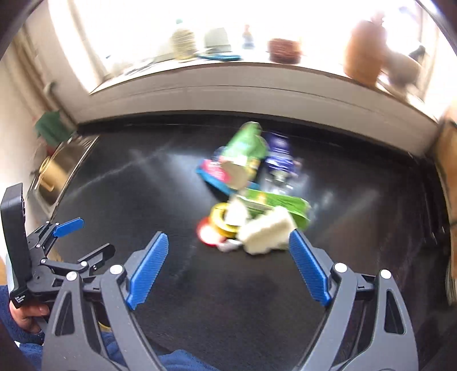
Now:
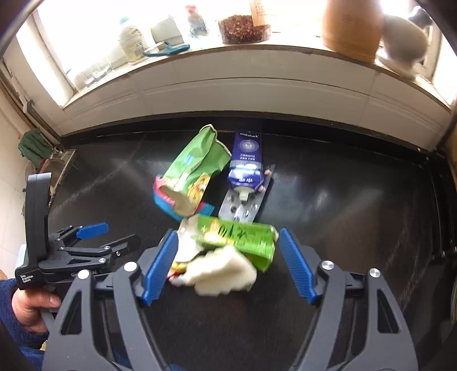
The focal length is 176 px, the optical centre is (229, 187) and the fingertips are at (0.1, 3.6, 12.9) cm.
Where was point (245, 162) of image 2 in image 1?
[280, 154]
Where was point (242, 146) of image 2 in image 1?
[276, 143]
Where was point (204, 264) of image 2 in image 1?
[260, 222]
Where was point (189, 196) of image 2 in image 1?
[246, 171]
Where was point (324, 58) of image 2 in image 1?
[342, 82]
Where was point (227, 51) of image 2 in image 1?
[273, 67]
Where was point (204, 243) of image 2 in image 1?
[252, 210]
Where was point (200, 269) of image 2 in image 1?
[259, 226]
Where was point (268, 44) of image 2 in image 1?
[304, 67]
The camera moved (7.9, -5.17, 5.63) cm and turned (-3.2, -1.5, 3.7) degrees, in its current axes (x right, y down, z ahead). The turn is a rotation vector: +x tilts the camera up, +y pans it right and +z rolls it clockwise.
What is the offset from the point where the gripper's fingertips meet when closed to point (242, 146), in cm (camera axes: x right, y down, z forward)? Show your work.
Match in image 1: (276, 143)
Lens distortion: too large to triangulate
Depth ≈ 29.6 cm
Right of the camera = (x − centre x) × depth / focal length = (242 − 229) × 29.6 / 176 = 2.2 cm
Down from the camera = (y − centre y) × depth / focal length = (146 − 187) × 29.6 / 176 = -6.9 cm
Offset = (right, down, depth) − fingertips = (2.2, -6.9, 29.6) − (0.1, 3.6, 12.9) = (2.1, -10.5, 16.7) cm
Between the fingers? no
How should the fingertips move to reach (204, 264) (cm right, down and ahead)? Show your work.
Match in image 1: (260, 222)
Lens distortion: small
Without the rotation = (260, 222) rotated by (3.2, 1.5, -3.7) degrees = (266, 210)
Parallax in x = 266 − 204 = 62 px
Pixels from centre = 266 − 229 = 37 px
Depth = (focal length × move right − pixels from centre × move ahead) / parallax = (176 × 7.9 − 37 × 5.63) / 62 = (1390.4 − 208.31) / 62 = 1182.09 / 62 = 19.1 cm
Right of the camera ≈ -3.0 cm
Down from the camera ≈ 8.9 cm
Offset = (right, down, depth) − fingertips = (-3.0, 8.9, 19.1) − (0.1, 3.6, 12.9) = (-3.1, 5.3, 6.2) cm
Between the fingers? no
